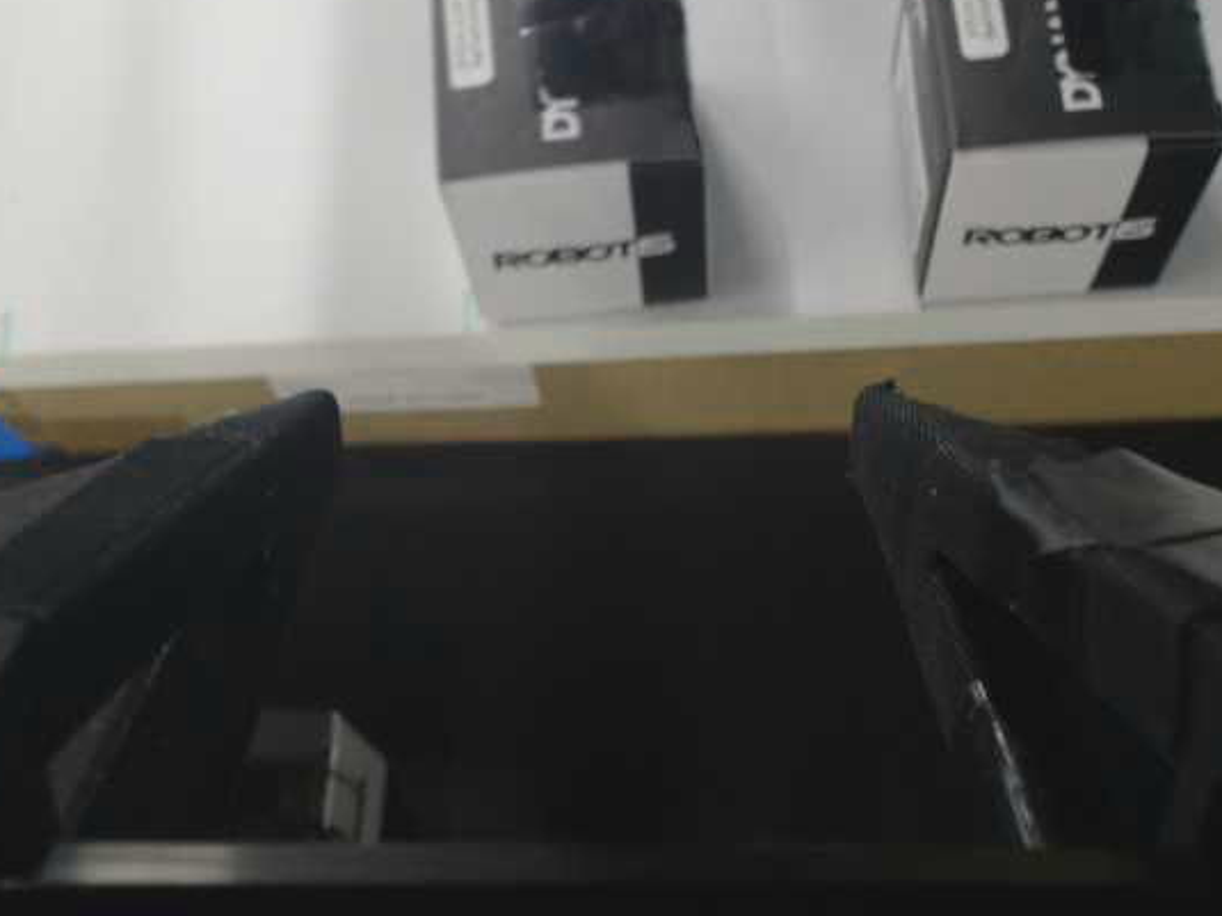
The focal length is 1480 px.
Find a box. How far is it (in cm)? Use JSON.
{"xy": [1063, 133], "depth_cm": 25.8}
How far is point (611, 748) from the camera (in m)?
0.379
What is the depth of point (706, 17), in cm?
34.0
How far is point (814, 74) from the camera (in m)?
0.331
